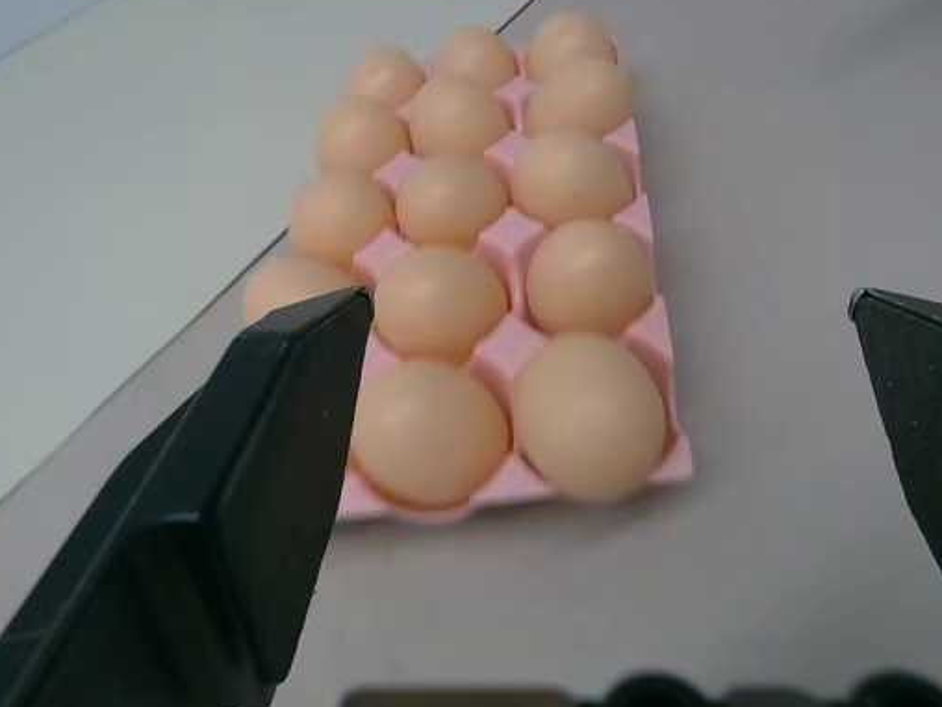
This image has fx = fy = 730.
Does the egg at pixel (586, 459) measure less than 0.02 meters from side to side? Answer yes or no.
no
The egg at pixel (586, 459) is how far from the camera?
18.5 centimeters, roughly.
